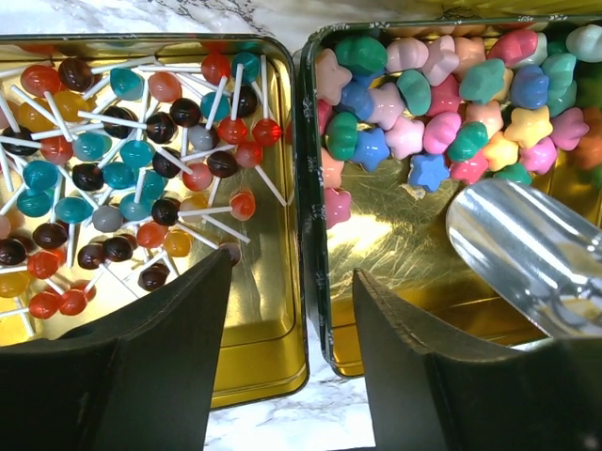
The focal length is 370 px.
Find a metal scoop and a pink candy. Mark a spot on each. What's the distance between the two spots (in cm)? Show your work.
Metal scoop: at (530, 246), depth ≈ 20.5 cm
Pink candy: at (442, 129), depth ≈ 19.8 cm
Gap in the image plane ≈ 8.2 cm
Depth gap = 20.5 − 19.8 = 0.7 cm
Straight-line distance = √(gap in the image plane² + depth gap²) = √(8.2² + 0.7²) = 8.2 cm
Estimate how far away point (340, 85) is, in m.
0.170
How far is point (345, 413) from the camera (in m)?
0.277
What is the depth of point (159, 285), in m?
0.206
